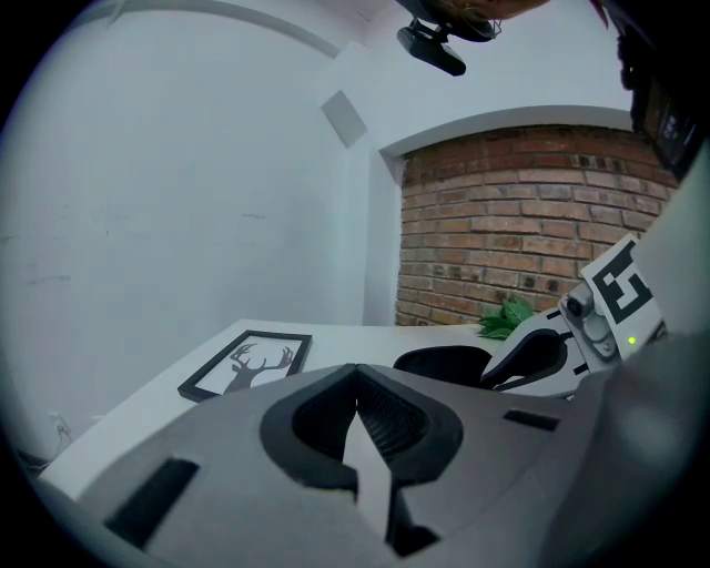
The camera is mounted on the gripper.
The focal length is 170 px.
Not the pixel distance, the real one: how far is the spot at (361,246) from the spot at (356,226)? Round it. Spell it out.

nine centimetres

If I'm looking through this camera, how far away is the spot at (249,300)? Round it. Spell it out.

fifty centimetres

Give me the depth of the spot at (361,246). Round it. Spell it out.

sixty-five centimetres

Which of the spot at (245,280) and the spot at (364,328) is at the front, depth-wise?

the spot at (364,328)

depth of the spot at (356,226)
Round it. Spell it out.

sixty-six centimetres

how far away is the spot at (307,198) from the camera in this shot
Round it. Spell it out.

fifty-nine centimetres

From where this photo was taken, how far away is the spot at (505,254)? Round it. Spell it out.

forty-four centimetres

